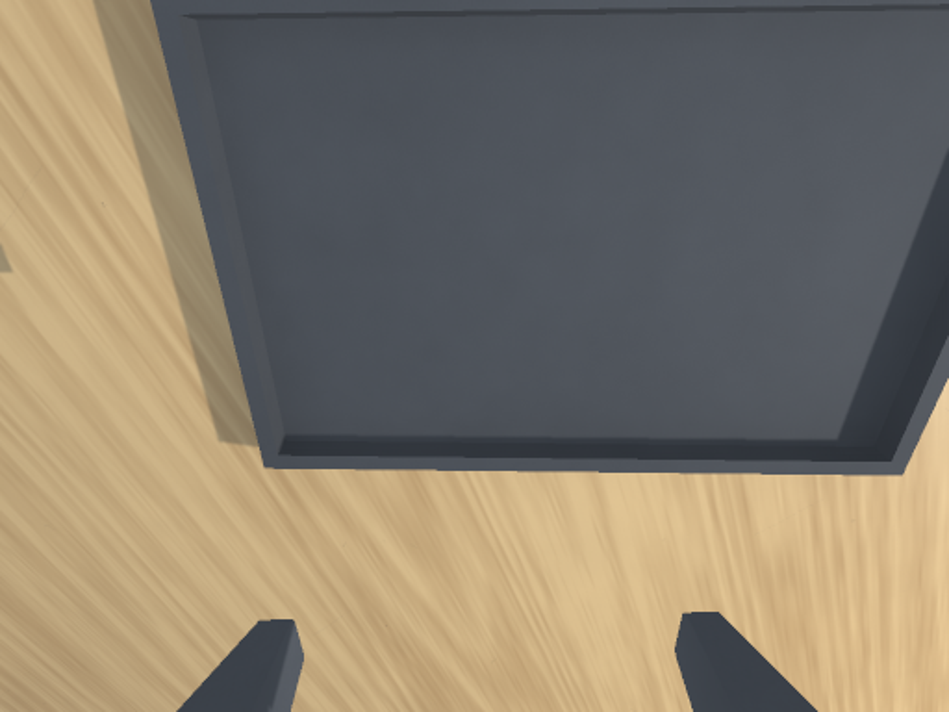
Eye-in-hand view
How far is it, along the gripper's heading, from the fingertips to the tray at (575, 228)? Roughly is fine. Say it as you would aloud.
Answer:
One hundred twenty-one millimetres
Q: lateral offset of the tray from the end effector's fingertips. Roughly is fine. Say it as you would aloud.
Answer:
Right: thirty-six millimetres
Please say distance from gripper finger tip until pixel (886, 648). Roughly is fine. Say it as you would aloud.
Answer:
Three hundred twenty-nine millimetres
